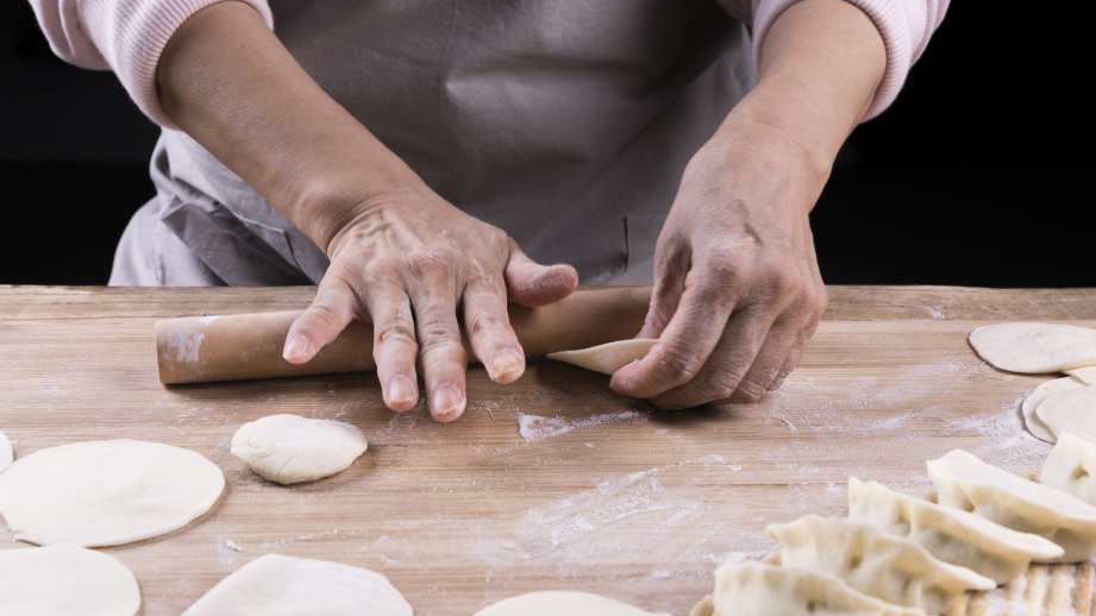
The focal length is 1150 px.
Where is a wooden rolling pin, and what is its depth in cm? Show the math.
Pixel: (356, 341)
Edges: (158, 356), (645, 312)
Size in pixels = √((645 - 158)² + (356 - 312)²) = 489 px
Real size ≈ 24.7 cm
Distance from the camera = focal length · real size / size in pixels = 1150 · 24.7 / 489 = 58.1 cm
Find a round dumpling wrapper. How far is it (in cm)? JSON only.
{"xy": [106, 494], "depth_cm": 48.2}
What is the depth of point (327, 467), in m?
0.505
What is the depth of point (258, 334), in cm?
57.6
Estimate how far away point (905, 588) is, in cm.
41.0
